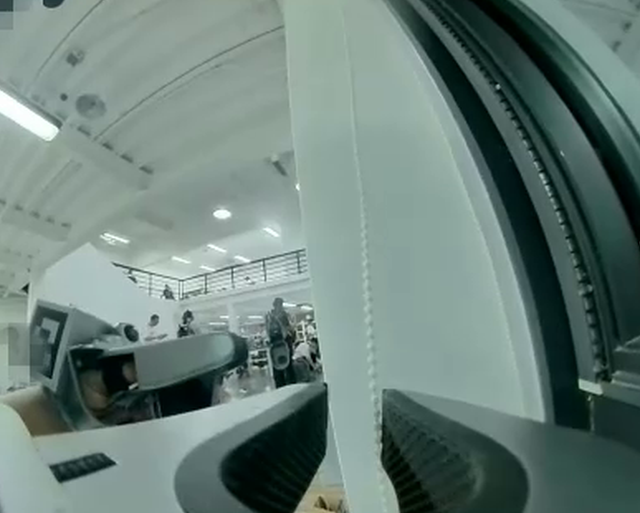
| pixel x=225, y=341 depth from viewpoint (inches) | 7.0 |
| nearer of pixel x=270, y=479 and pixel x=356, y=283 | pixel x=270, y=479 |
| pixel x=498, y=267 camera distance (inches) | 9.2 |
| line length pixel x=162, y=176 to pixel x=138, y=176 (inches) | 9.9 |
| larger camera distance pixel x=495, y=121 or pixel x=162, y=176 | pixel x=162, y=176 |
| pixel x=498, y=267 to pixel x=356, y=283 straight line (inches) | 6.5 |
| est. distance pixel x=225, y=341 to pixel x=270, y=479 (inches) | 4.9 |
